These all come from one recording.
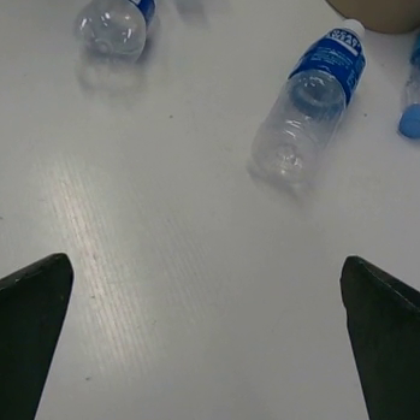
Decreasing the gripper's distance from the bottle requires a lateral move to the right.
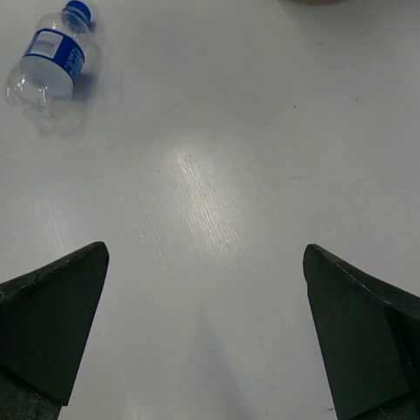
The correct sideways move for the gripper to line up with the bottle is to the left.
